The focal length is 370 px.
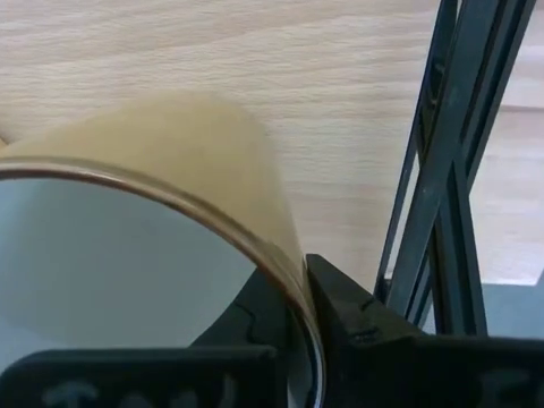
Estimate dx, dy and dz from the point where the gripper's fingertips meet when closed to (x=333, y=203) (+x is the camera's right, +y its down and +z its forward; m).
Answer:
(0.027, -0.019, 0.077)

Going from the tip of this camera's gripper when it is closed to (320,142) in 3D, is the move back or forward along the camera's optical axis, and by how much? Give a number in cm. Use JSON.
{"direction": "forward", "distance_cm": 6.2}

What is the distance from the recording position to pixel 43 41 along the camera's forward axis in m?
0.150

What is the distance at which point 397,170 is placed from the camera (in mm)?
179

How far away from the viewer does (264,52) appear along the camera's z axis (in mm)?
154

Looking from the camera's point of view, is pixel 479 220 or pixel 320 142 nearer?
pixel 320 142

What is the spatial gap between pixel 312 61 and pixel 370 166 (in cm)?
5.6

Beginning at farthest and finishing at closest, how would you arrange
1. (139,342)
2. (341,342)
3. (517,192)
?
1. (517,192)
2. (139,342)
3. (341,342)

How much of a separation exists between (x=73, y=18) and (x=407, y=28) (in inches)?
5.40

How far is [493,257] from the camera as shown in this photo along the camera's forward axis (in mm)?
387

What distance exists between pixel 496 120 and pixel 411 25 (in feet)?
0.706

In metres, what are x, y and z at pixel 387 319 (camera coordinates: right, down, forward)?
(0.021, 0.021, 0.068)

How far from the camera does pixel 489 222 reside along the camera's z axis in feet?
1.201

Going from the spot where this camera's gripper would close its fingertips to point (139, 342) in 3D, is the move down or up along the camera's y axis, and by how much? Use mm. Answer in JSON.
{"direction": "down", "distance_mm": 30}

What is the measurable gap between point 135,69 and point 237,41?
0.151 feet

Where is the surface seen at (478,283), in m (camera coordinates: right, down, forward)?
(0.117, 0.046, 0.215)

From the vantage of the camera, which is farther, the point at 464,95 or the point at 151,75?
the point at 151,75

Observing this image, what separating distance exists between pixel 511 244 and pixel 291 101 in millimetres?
328

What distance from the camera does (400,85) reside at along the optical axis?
0.527ft

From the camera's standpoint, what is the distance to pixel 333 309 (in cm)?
7.1

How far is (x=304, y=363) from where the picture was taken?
0.081 meters

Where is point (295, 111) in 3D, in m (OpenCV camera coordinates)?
(0.010, -0.041, 0.165)

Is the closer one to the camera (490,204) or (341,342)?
(341,342)

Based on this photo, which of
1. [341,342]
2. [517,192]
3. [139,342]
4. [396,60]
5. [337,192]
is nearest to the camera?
[341,342]

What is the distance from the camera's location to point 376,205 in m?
0.188

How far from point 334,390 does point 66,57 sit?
6.45 inches

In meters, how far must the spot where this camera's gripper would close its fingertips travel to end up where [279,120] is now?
0.081
